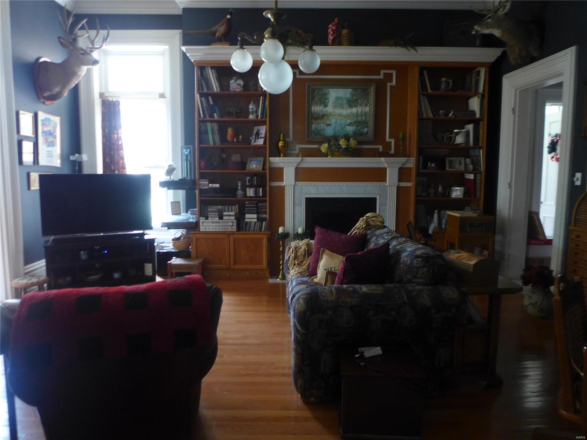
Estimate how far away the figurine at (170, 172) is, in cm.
503.8
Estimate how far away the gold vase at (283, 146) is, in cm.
485.1
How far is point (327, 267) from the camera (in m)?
2.702
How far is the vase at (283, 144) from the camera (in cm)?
485.1
